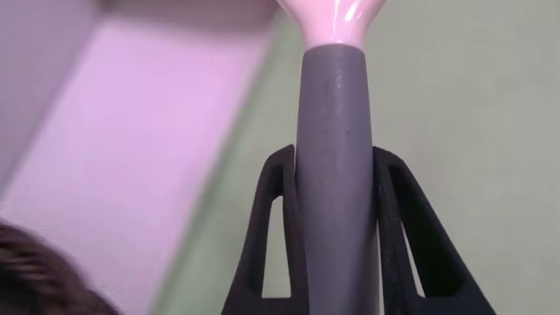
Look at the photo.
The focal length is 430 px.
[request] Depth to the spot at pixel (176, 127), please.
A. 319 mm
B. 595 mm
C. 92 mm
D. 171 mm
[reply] A
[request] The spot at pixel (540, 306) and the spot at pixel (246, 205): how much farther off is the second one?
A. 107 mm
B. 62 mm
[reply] B
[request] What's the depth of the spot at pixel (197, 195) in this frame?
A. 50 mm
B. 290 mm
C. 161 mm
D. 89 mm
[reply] B
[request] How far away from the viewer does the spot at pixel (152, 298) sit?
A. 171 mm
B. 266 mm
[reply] B
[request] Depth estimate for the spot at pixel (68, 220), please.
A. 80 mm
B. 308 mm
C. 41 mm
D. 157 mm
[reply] B
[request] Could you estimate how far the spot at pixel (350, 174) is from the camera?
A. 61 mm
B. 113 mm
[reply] B
